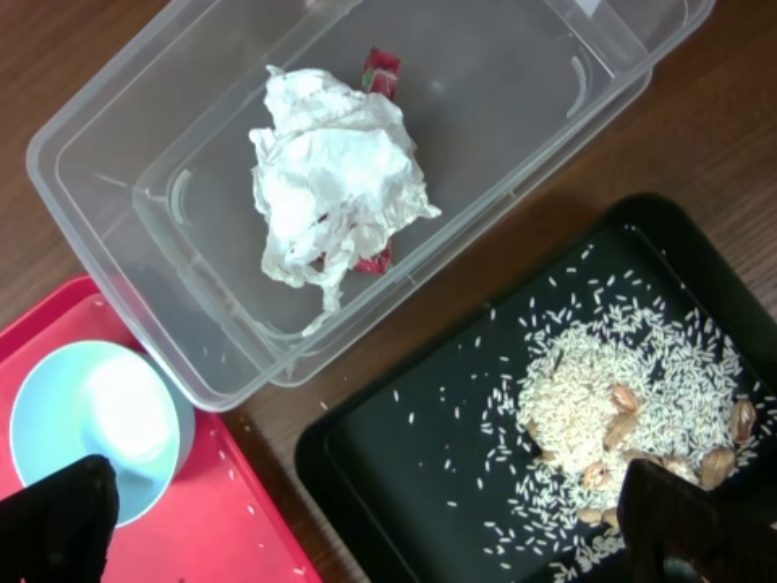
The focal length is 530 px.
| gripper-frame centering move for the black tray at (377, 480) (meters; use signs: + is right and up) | 0.006, -0.190 |
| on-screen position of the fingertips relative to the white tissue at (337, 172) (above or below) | below |
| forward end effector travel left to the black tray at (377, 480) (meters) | 0.194 |
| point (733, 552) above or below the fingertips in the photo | below |
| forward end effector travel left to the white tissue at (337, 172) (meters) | 0.241 |
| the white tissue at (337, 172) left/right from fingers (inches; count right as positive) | -0.8 |
